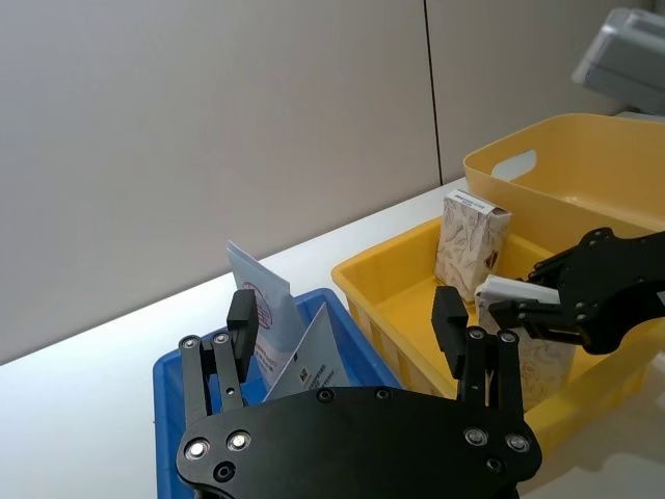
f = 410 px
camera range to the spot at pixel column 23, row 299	52.0cm
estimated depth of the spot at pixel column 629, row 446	28.7cm
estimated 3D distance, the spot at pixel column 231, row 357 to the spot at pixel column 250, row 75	43.3cm
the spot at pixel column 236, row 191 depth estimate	56.1cm
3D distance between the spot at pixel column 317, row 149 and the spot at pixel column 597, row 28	50.5cm
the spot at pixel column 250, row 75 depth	49.9cm
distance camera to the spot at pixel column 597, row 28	65.5cm
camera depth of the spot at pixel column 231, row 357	14.9cm
